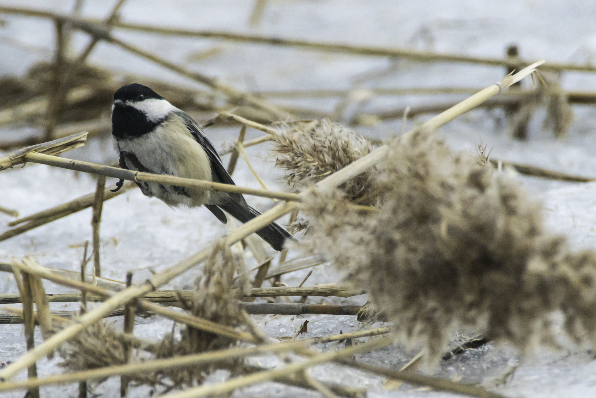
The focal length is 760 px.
How wide do my fingers need to spread to hold the bird seen at (176, 156)? Reply in plain English.

I'd put it at 4 centimeters.

